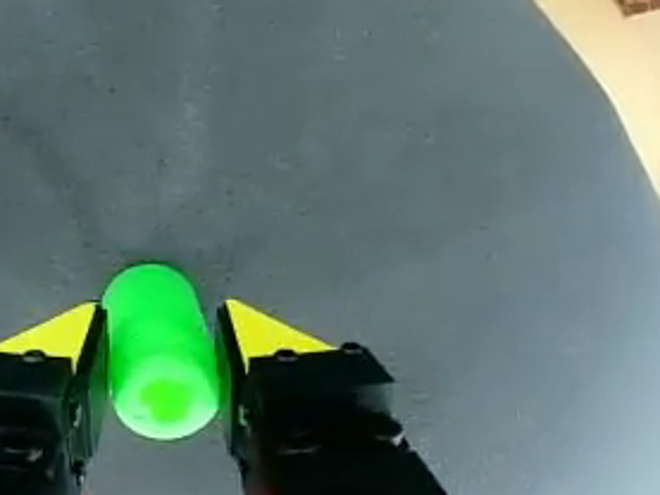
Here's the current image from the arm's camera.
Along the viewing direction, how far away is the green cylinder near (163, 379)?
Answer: approx. 3.8 in
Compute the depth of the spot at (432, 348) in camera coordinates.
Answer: approx. 7.0 in
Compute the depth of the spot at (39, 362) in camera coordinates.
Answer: approx. 3.0 in
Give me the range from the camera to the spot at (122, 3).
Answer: approx. 4.8 in
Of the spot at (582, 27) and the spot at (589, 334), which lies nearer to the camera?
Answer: the spot at (589, 334)
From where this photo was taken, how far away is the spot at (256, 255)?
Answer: approx. 6.0 in
